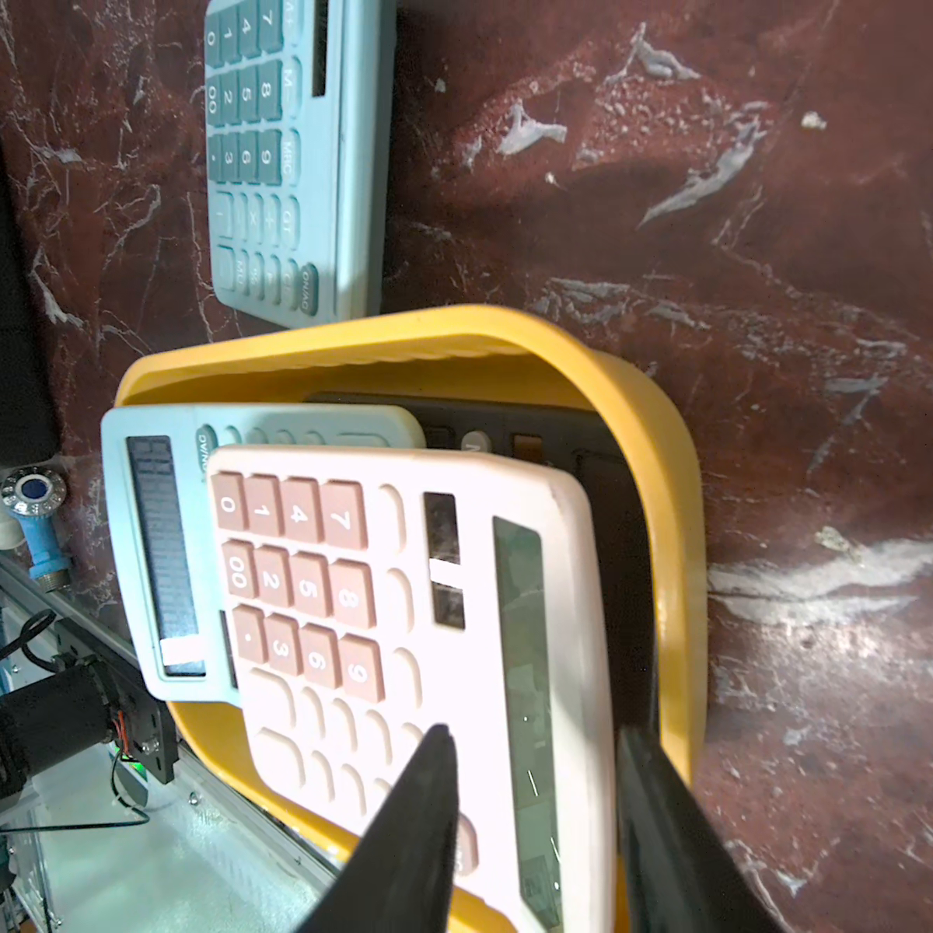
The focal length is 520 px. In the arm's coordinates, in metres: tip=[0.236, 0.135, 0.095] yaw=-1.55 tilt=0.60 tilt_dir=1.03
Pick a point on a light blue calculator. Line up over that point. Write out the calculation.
Light blue calculator: at (159, 442)
Where the gripper would land: (571, 715)
Offset right in the image: about -0.189 m
Offset up in the image: about 0.038 m
Image right, in the arm's axes = (cos(yaw), sin(yaw)) = (cos(-1.55), sin(-1.55)) = (0.021, -1.000)
Image up, in the arm's axes = (-sin(yaw), cos(yaw)) = (1.000, 0.021)
Move = offset right * image right + offset up * image up = -0.189 * (0.021, -1.000) + 0.038 * (1.000, 0.021) = (0.034, 0.190) m
Target = tip + move = (0.236, 0.135) + (0.034, 0.190) = (0.270, 0.325) m
Distance to move = sqrt(0.034^2 + 0.190^2) = 0.193 m
Lined up before moving (within 0.02 m)? 0.193 >= 0.02, so no
